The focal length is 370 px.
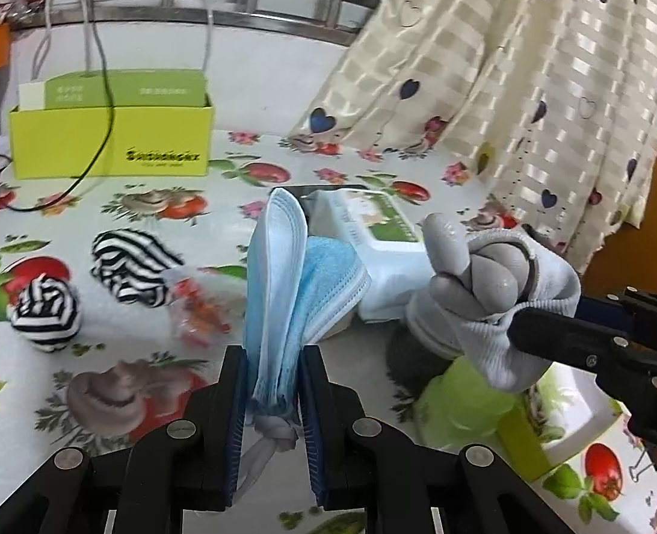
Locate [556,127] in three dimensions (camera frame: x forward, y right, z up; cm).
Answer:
(73.0, 56.8, 32.6)

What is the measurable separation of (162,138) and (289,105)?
0.278 m

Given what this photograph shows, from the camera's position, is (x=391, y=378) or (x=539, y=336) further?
(x=391, y=378)

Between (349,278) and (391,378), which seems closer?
(349,278)

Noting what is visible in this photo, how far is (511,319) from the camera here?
0.138 m

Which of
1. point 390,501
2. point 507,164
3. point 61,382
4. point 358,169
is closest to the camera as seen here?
point 390,501

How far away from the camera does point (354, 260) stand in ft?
0.478

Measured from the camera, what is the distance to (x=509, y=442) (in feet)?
0.795

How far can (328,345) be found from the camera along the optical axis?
0.943ft

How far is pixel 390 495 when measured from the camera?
6.0 cm

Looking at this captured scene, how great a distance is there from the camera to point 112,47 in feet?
1.467

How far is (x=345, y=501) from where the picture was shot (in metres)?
0.067

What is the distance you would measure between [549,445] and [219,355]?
288 mm

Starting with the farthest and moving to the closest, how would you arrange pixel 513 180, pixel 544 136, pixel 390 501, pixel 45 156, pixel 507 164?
pixel 513 180, pixel 544 136, pixel 507 164, pixel 45 156, pixel 390 501

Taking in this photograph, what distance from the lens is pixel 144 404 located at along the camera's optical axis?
200 millimetres

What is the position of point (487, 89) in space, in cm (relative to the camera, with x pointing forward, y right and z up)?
(64.3, 33.6, 35.2)

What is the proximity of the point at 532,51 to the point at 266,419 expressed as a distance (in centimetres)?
79.9

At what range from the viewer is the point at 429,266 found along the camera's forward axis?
31.3 centimetres

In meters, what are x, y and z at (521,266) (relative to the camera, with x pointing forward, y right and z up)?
(0.123, 0.072, 0.000)

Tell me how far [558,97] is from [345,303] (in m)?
0.881

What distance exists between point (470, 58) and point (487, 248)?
60.7cm

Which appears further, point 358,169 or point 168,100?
point 358,169

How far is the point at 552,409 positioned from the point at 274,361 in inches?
10.16
